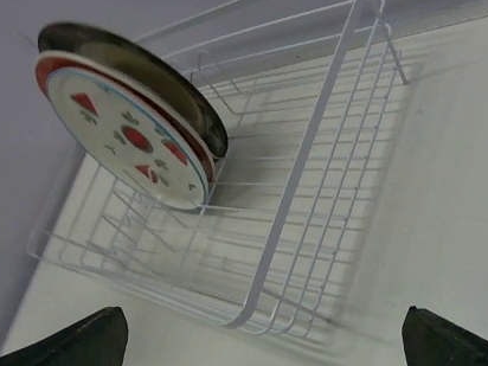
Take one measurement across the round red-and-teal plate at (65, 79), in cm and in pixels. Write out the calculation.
Physical size ≈ 20.4 cm
Edge pixels: (53, 71), (204, 203)
Size in pixels = √((204 − 53)² + (203 − 71)²) = 201 px
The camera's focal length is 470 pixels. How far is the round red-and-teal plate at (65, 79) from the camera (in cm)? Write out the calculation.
Depth = focal length × physical size / size in pixels = 470 × 20.4 / 201 = 47.7 cm
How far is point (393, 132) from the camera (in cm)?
41.9
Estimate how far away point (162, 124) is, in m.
0.423
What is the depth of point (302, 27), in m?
0.499
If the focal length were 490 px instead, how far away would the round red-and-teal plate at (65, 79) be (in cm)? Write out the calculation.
Depth = focal length × physical size / size in pixels = 490 × 20.4 / 201 = 49.7 cm
